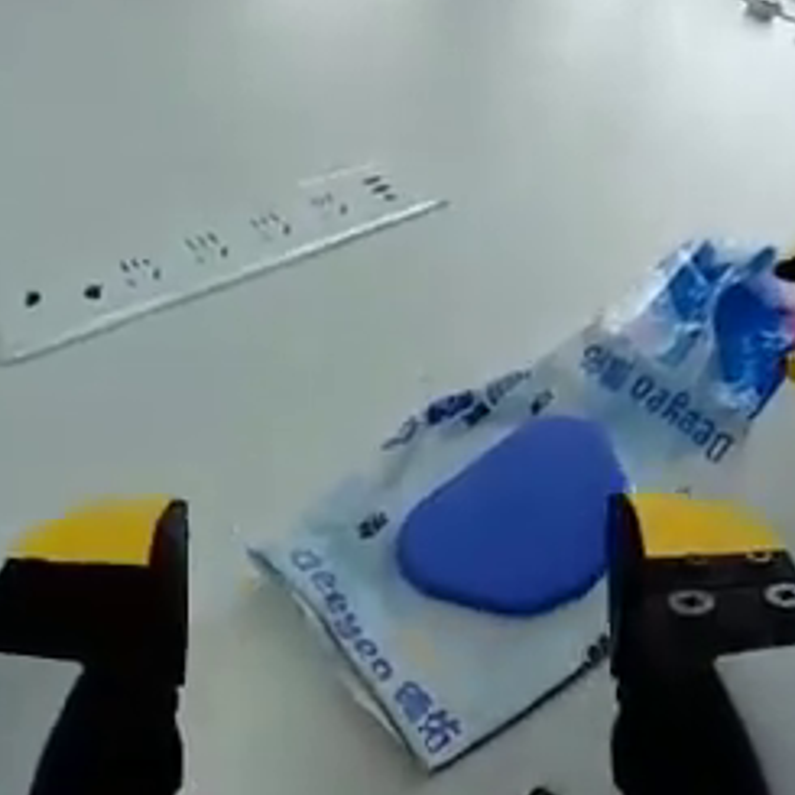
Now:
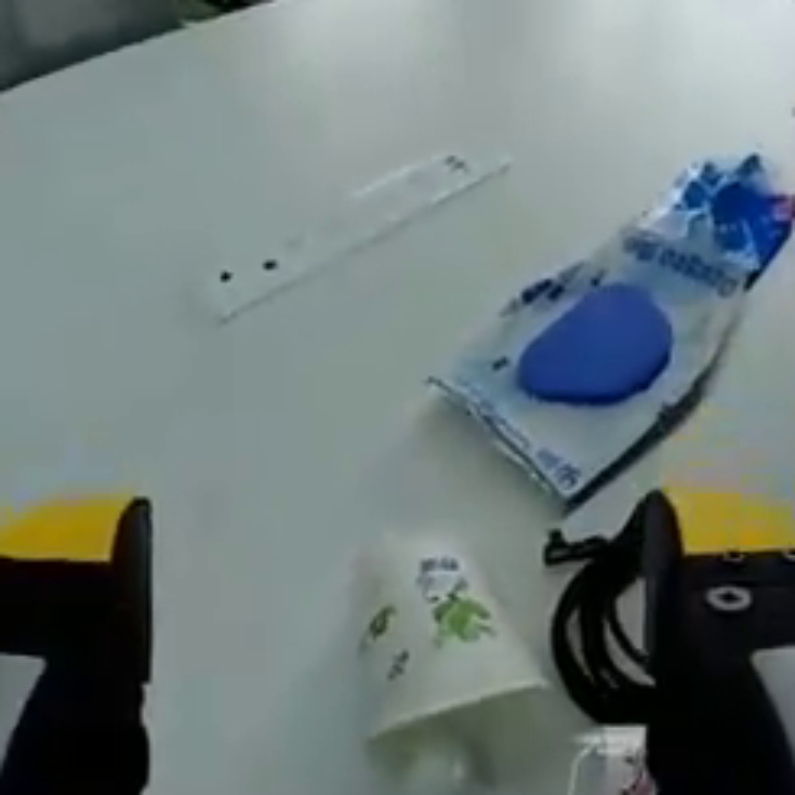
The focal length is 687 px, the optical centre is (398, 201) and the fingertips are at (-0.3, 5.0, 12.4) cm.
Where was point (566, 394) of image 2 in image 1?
[461, 593]
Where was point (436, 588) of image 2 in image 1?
out of view
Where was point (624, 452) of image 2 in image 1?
[530, 703]
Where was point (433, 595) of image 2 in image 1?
out of view
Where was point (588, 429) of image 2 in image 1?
[485, 655]
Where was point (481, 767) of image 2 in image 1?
out of view
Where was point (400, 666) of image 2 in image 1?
out of view
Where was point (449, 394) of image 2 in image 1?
[278, 581]
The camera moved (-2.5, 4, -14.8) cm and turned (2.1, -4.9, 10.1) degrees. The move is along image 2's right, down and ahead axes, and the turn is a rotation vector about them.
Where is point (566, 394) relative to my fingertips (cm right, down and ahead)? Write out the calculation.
In image 1: (461, 593)
Lens distortion: too large to triangulate
Depth by eye ≈ 36.4 cm
Right of the camera ≈ 9.4 cm
Down from the camera ≈ 10.7 cm
From the fingertips = (right, down, depth) - fingertips = (9.4, 10.7, 36.4) - (-0.3, 5.0, 12.4) = (9.7, 5.7, 24.0) cm
Is that point where the fingertips would close? no
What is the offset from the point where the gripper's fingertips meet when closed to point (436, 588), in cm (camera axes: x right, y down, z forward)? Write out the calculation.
In image 1: out of view, so can't triangulate
Depth by eye ≈ 23.0 cm
Right of the camera ≈ 1.4 cm
Down from the camera ≈ 14.7 cm
From the fingertips = (right, down, depth) - fingertips = (1.4, 14.7, 23.0) - (-0.3, 5.0, 12.4) = (1.7, 9.7, 10.6) cm
Is that point where the fingertips would close? no
